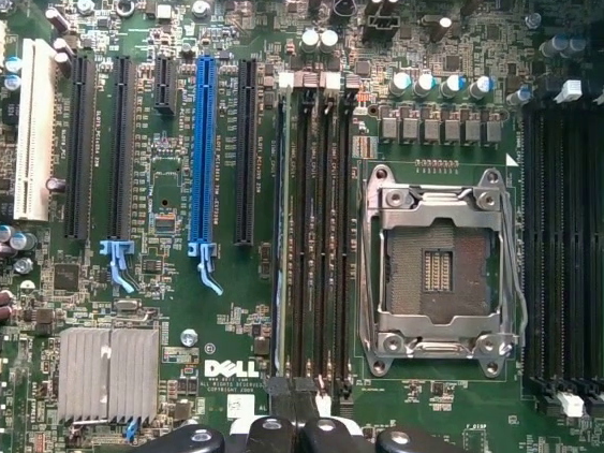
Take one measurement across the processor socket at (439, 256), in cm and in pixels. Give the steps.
Actual size: about 8.4 cm
Edge pixels: (438, 358), (441, 187)
Size in pixels = sqrt((441 - 438)^2 + (358 - 187)^2) = 171 px
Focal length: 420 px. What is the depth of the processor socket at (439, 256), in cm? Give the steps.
Distance from the camera = focal length * actual size / size in pixels = 420 * 8.4 / 171 = 20.6 cm
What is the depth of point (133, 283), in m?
0.209
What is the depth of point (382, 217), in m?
0.206
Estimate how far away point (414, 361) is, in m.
0.209
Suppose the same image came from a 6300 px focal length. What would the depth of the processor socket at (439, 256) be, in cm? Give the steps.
Distance from the camera = focal length * actual size / size in pixels = 6300 * 8.4 / 171 = 309.5 cm
